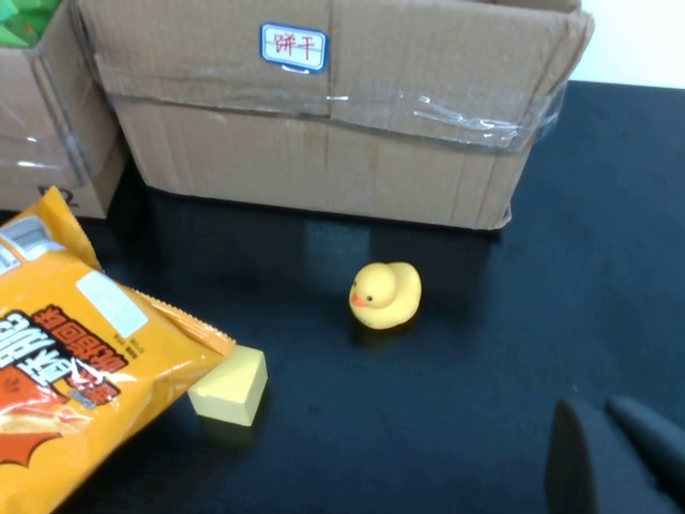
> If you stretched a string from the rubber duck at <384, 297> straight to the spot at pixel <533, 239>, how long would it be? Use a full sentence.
Taking depth into account, the rubber duck at <384, 297> and the spot at pixel <533, 239> are 5.7 in apart.
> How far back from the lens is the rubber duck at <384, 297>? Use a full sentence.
By my estimate, the rubber duck at <384, 297> is 16.4 in from the camera.
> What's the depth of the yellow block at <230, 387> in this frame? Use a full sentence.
The distance from the camera to the yellow block at <230, 387> is 14.7 in.
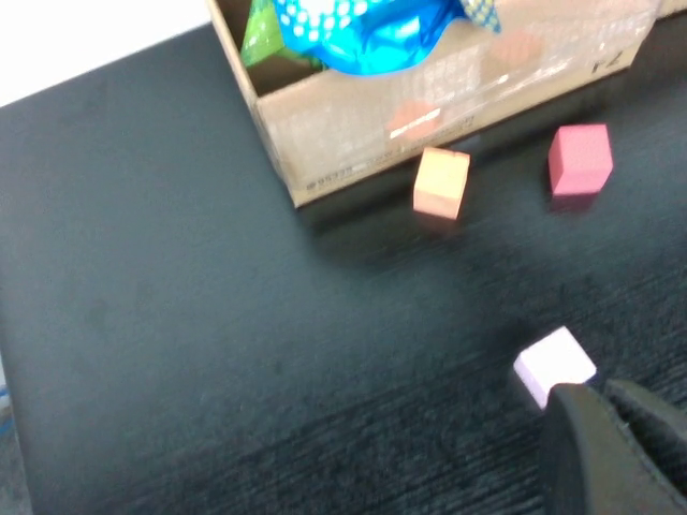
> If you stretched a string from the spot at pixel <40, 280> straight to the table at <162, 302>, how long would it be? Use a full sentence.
Taking depth into account, the spot at pixel <40, 280> and the table at <162, 302> are 4.4 in apart.
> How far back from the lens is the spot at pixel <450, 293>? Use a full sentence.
By my estimate, the spot at pixel <450, 293> is 19.8 in from the camera.
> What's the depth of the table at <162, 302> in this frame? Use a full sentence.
The distance from the camera to the table at <162, 302> is 20.8 in.
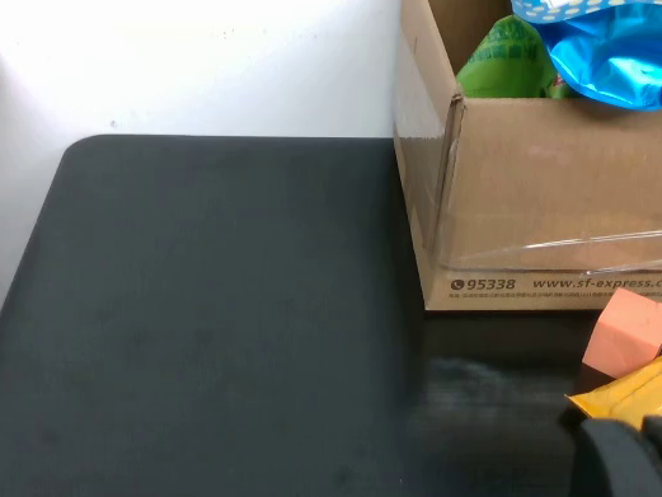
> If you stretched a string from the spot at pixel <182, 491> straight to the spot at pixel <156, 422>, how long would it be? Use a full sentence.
Taking depth into account, the spot at pixel <182, 491> and the spot at pixel <156, 422> are 1.9 in apart.
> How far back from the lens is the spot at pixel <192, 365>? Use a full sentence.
By my estimate, the spot at pixel <192, 365> is 17.8 in from the camera.
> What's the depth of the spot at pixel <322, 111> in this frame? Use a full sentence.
The distance from the camera to the spot at pixel <322, 111> is 25.2 in.
